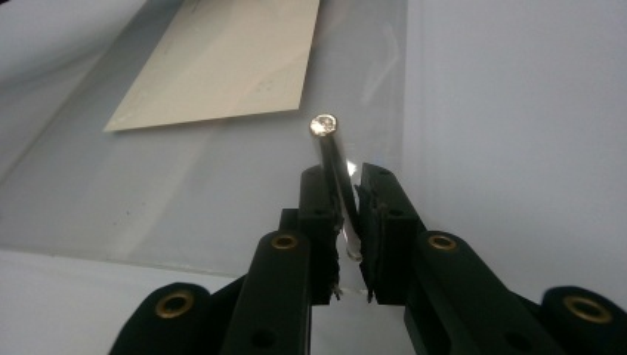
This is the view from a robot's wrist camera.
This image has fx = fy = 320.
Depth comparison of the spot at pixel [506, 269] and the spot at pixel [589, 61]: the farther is the spot at pixel [589, 61].
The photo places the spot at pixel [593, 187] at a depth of 5.1 in.
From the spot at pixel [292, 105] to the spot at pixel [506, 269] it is 5.4 in.
